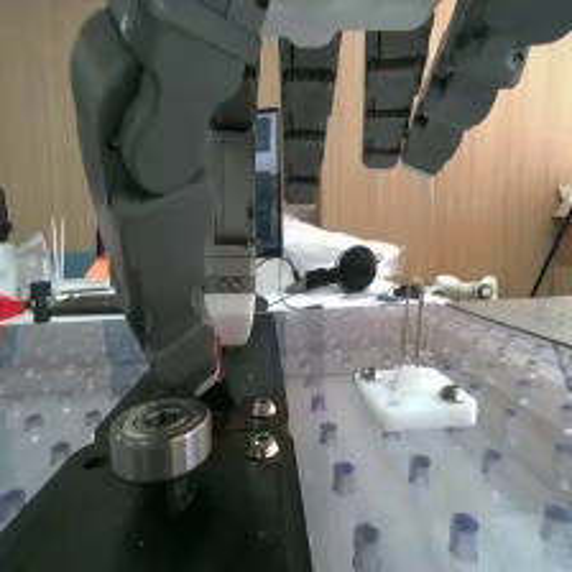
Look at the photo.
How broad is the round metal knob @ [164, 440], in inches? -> It measures about 0.9 in.
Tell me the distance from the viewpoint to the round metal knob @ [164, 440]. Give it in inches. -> 3.1 in or so.
